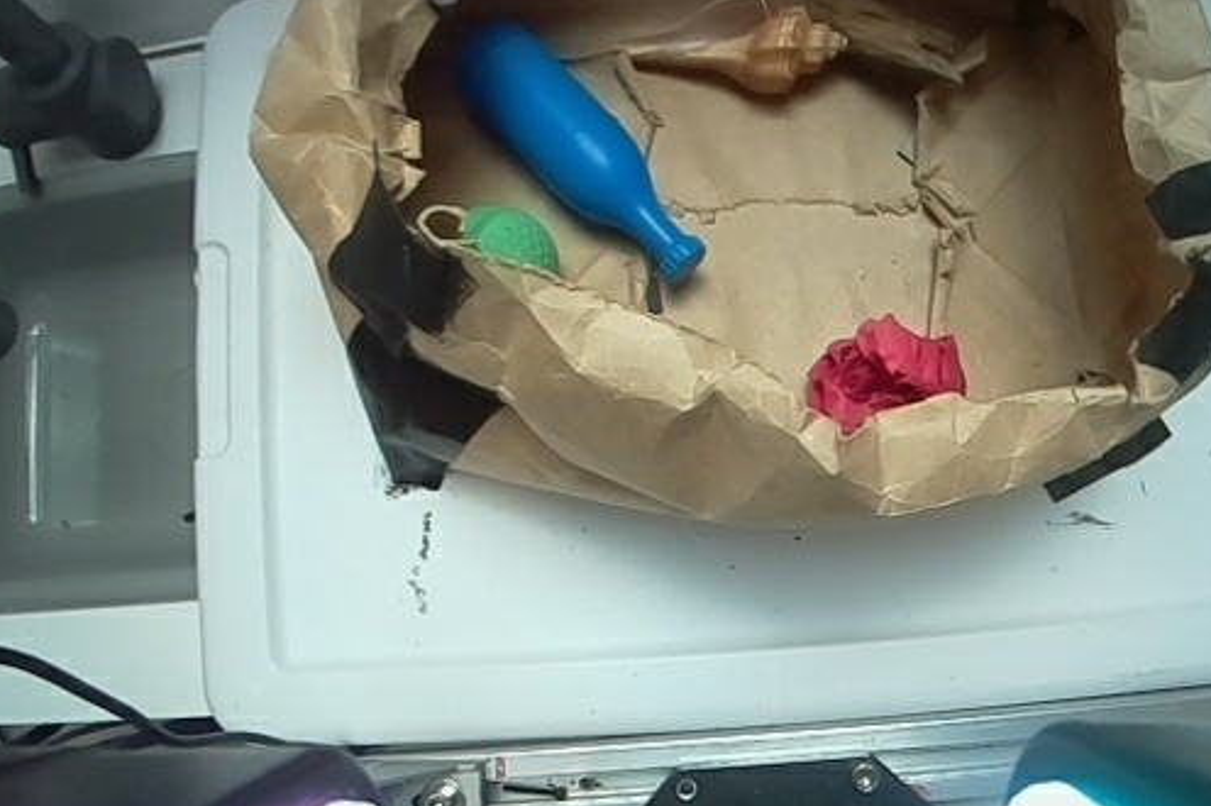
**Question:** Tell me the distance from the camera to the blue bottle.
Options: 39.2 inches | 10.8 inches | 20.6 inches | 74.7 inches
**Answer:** 10.8 inches

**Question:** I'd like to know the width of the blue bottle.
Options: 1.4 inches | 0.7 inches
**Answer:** 1.4 inches

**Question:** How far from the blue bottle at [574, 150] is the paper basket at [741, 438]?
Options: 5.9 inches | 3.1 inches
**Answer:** 5.9 inches

